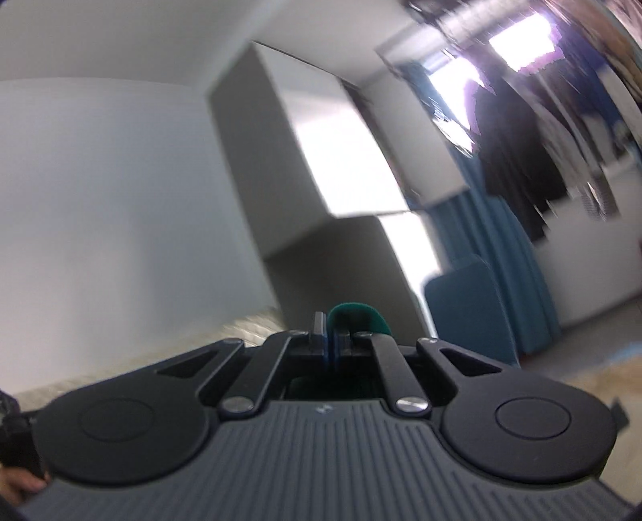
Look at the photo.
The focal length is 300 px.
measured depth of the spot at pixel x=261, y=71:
131.6 cm
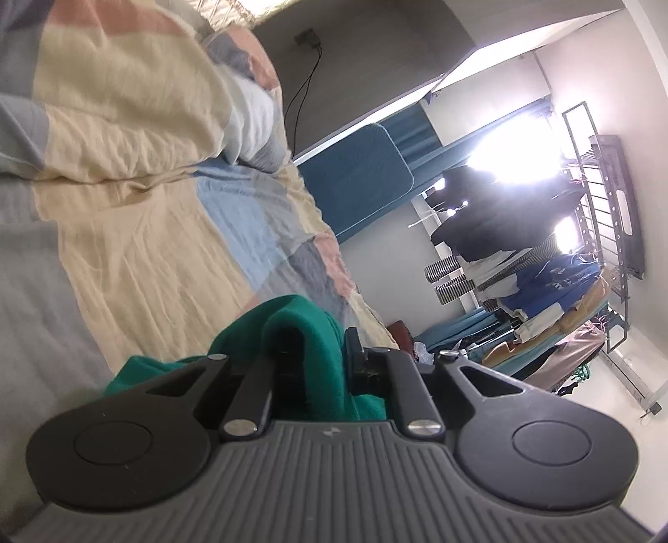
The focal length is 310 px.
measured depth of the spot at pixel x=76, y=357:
13.0 cm
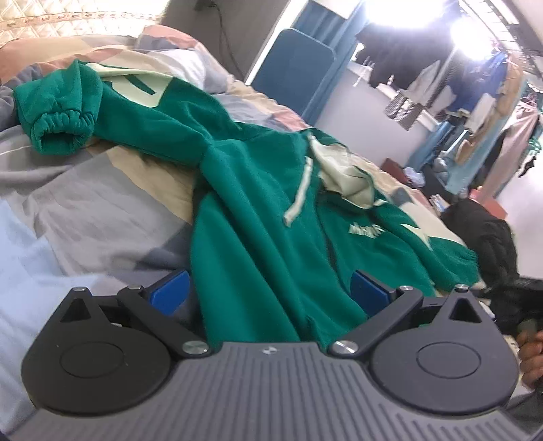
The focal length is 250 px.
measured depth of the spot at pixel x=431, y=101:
149.6 cm
